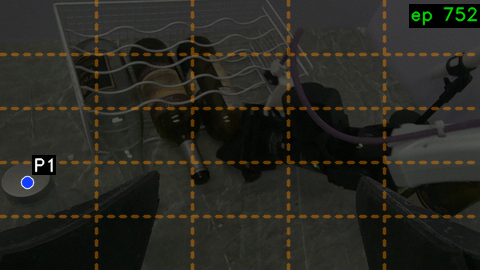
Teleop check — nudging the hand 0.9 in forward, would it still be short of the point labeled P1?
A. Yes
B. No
A
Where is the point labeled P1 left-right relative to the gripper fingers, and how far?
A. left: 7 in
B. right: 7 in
A
